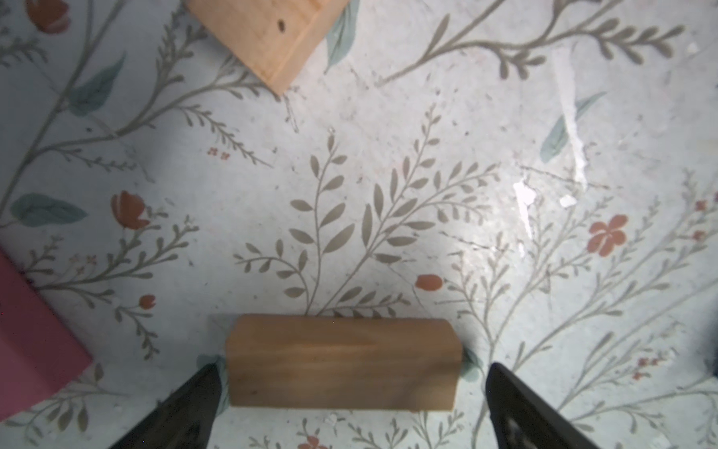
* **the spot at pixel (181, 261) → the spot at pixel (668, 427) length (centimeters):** 20.7
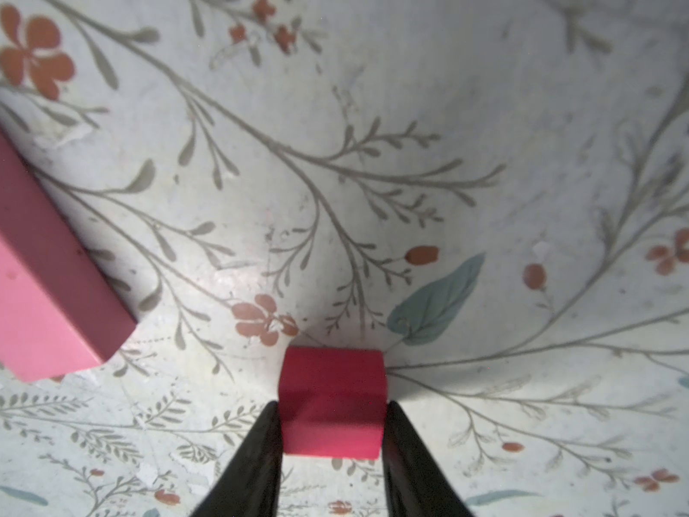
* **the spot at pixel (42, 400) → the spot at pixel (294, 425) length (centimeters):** 10.1
